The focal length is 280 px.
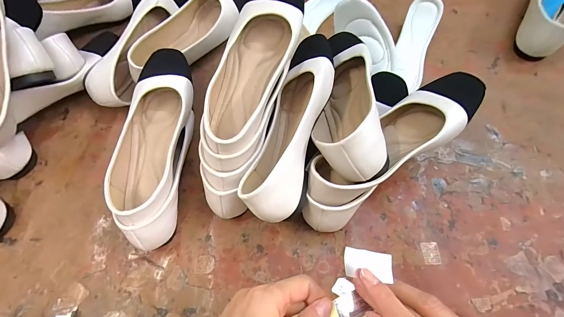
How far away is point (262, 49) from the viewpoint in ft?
1.188

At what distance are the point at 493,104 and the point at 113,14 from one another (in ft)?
2.149

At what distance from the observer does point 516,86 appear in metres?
0.452

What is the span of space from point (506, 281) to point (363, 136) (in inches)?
10.23

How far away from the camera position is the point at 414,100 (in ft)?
1.128

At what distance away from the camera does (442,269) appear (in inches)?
13.55

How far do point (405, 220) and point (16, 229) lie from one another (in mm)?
525

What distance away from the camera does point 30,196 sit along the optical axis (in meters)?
0.403

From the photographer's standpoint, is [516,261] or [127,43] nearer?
[516,261]

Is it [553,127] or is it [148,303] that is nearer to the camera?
[148,303]

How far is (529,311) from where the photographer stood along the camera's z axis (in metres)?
0.322

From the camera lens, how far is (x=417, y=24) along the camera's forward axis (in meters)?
0.472

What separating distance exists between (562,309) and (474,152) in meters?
0.204

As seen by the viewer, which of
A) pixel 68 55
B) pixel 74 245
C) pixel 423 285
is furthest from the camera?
pixel 68 55

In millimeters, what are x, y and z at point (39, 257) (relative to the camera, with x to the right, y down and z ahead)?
(-318, 130, 368)

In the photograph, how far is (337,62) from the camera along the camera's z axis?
0.393 meters

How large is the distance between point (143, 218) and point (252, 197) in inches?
5.24

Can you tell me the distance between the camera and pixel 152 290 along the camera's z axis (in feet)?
1.146

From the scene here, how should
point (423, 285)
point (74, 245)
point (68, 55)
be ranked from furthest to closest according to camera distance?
point (68, 55), point (74, 245), point (423, 285)

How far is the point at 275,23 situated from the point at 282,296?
12.68 inches

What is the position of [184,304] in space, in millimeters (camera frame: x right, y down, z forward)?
(-119, 177, 340)

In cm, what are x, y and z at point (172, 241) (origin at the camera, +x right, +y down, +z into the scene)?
(-14.5, 11.0, 37.0)

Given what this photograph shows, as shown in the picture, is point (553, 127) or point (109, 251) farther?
point (553, 127)
